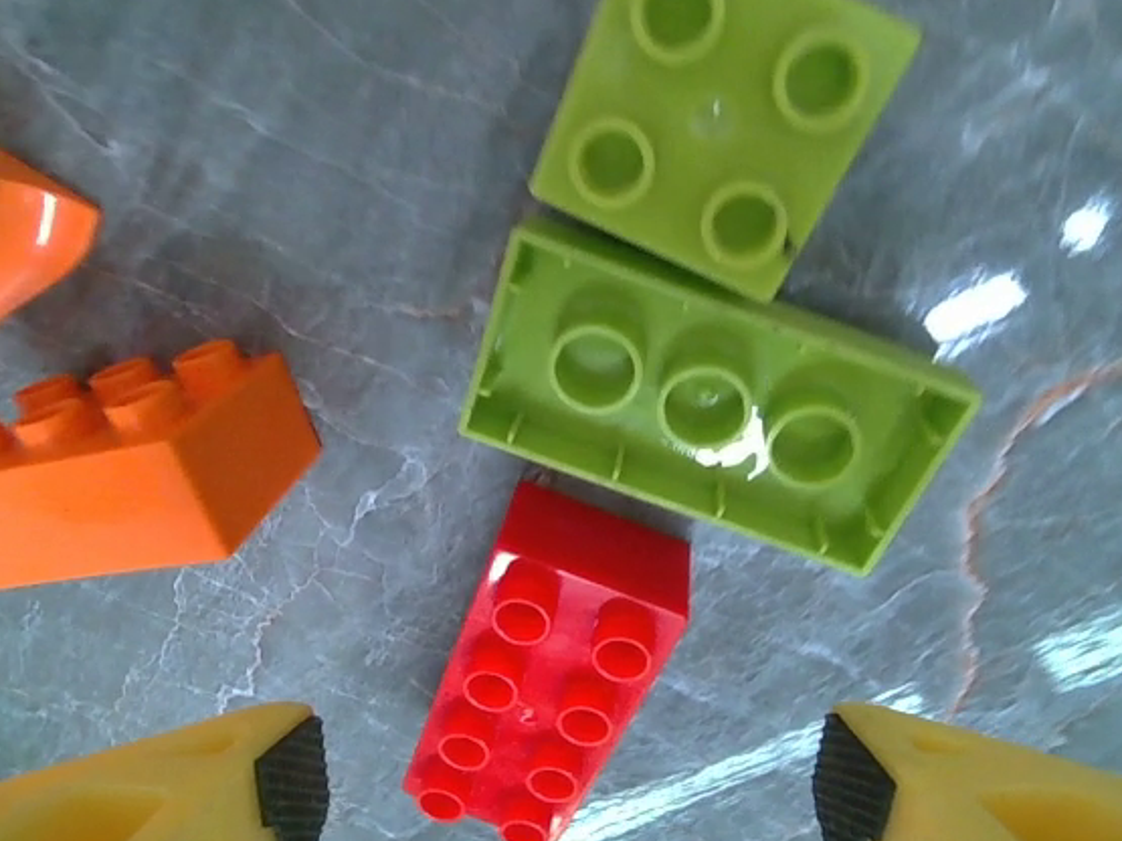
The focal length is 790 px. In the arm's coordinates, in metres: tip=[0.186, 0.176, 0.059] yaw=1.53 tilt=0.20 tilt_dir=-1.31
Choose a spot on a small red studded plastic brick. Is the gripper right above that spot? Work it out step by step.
Small red studded plastic brick: pixel (554, 649)
Going straight down, the gripper lands at: (606, 579)
Error right in the image ≈ -0.007 m
Error up in the image ≈ -0.014 m
Image right, in the arm's axes = (cos(yaw), sin(yaw)) = (cos(1.53), sin(1.53)) = (0.041, 0.999)
Image up, in the arm's axes = (-sin(yaw), cos(yaw)) = (-0.999, 0.041)
Move = error right × image right + error up × image up = -0.007 × (0.041, 0.999) + (-0.014) × (-0.999, 0.041) = (0.014, -0.008) m
Target = tip + move = (0.186, 0.176) + (0.014, -0.008) = (0.200, 0.168) m
Length of the move = √(0.014² + (-0.008)²) = 0.016 m
Lined up (within 0.02 m)? 0.016 < 0.02, so yes
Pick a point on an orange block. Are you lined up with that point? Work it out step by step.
Orange block: pixel (114, 478)
Going straight down, the gripper lands at: (606, 579)
Error right in the image ≈ -0.065 m
Error up in the image ≈ 0.020 m
Image right, in the arm's axes = (cos(yaw), sin(yaw)) = (cos(1.53), sin(1.53)) = (0.041, 0.999)
Image up, in the arm's axes = (-sin(yaw), cos(yaw)) = (-0.999, 0.041)
Move = error right × image right + error up × image up = -0.065 × (0.041, 0.999) + 0.020 × (-0.999, 0.041) = (-0.023, -0.064) m
Target = tip + move = (0.186, 0.176) + (-0.023, -0.064) = (0.163, 0.112) m
Length of the move = √((-0.023)² + (-0.064)²) = 0.068 m
Lined up (within 0.02 m)? 0.068 ≥ 0.02, so no
